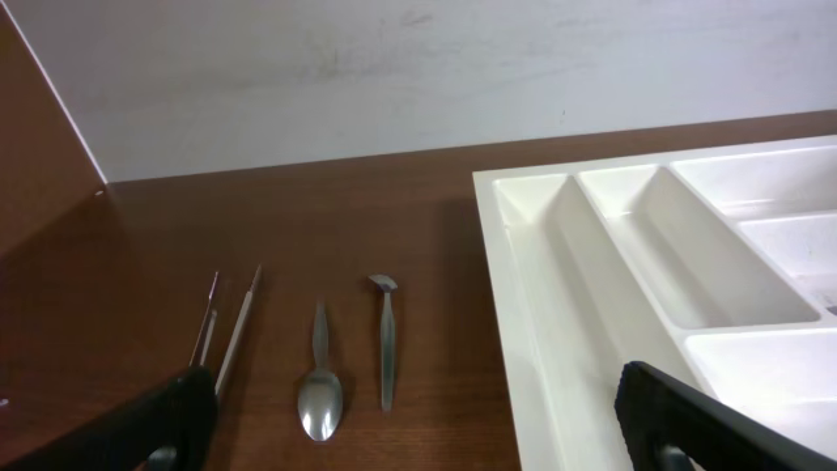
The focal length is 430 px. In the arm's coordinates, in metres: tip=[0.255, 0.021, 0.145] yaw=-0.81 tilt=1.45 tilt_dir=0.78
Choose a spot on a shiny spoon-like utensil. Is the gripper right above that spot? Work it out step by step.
Shiny spoon-like utensil: at (382, 280)
Spot straight below the gripper: below the picture
Gap right in the picture: about -0.052 m
Gap up in the picture: about 0.229 m
Picture right, in the arm's axes = (cos(yaw), sin(yaw)) = (cos(-0.81), sin(-0.81)) = (0.689, -0.724)
Picture up, in the arm's axes = (-sin(yaw), cos(yaw)) = (0.724, 0.689)
Move = gap right * picture right + gap up * picture up = -0.052 * (0.689, -0.724) + 0.229 * (0.724, 0.689) = (0.130, 0.195) m
New position = tip + move = (0.255, 0.021) + (0.130, 0.195) = (0.385, 0.216) m
Length of the move = sqrt(0.130^2 + 0.195^2) = 0.234 m
Lined up (within 0.02 m)? 0.234 >= 0.02, so no
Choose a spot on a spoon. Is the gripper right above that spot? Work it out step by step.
Spoon: at (318, 403)
Spot straight below the gripper: below the picture
Gap right in the picture: about -0.080 m
Gap up in the picture: about 0.099 m
Picture right, in the arm's axes = (cos(yaw), sin(yaw)) = (cos(-0.81), sin(-0.81)) = (0.689, -0.724)
Picture up, in the arm's axes = (-sin(yaw), cos(yaw)) = (0.724, 0.689)
Move = gap right * picture right + gap up * picture up = -0.080 * (0.689, -0.724) + 0.099 * (0.724, 0.689) = (0.017, 0.126) m
New position = tip + move = (0.255, 0.021) + (0.017, 0.126) = (0.272, 0.147) m
Length of the move = sqrt(0.017^2 + 0.126^2) = 0.127 m
Lined up (within 0.02 m)? 0.127 >= 0.02, so no
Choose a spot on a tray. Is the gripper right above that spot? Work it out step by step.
Tray: at (661, 250)
Spot straight below the gripper: below the picture
Gap right in the picture: about 0.192 m
Gap up in the picture: about 0.241 m
Picture right, in the arm's axes = (cos(yaw), sin(yaw)) = (cos(-0.81), sin(-0.81)) = (0.689, -0.724)
Picture up, in the arm's axes = (-sin(yaw), cos(yaw)) = (0.724, 0.689)
Move = gap right * picture right + gap up * picture up = 0.192 * (0.689, -0.724) + 0.241 * (0.724, 0.689) = (0.307, 0.027) m
New position = tip + move = (0.255, 0.021) + (0.307, 0.027) = (0.562, 0.048) m
Length of the move = sqrt(0.307^2 + 0.027^2) = 0.308 m
Lined up (within 0.02 m)? 0.308 >= 0.02, so no
